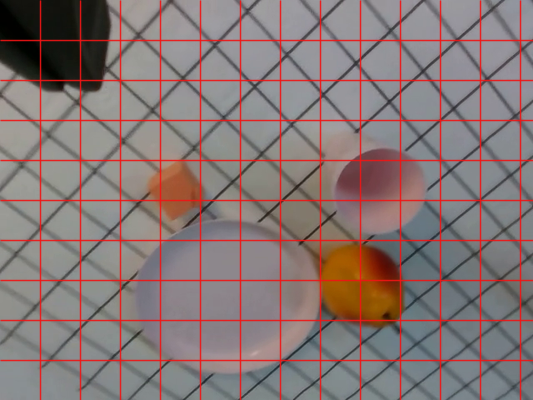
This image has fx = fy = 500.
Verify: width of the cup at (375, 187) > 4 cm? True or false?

true

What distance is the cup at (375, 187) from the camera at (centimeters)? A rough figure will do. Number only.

44

